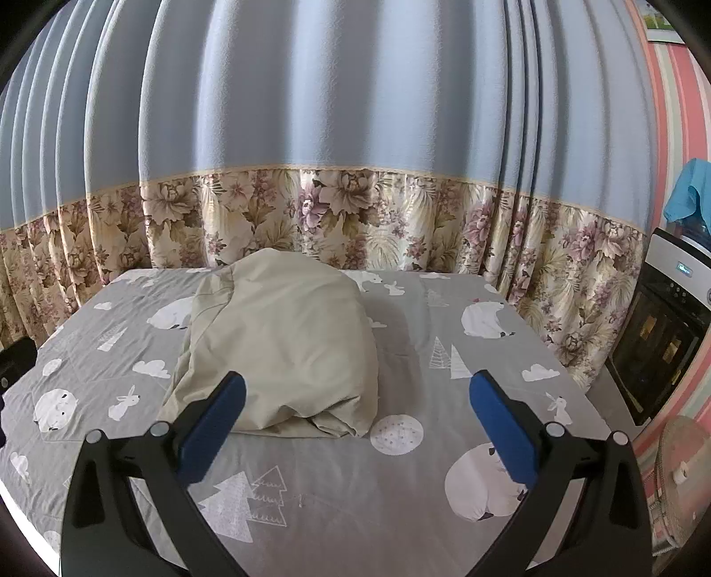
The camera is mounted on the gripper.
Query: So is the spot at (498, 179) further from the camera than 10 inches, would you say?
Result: yes
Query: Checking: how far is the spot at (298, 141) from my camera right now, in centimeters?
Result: 58.6 centimeters
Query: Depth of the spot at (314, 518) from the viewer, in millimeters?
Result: 178 millimeters
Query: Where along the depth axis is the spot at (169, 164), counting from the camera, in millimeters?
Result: 542 millimeters
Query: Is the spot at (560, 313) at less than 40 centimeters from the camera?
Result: no
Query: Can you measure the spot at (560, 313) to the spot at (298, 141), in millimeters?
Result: 897 millimeters
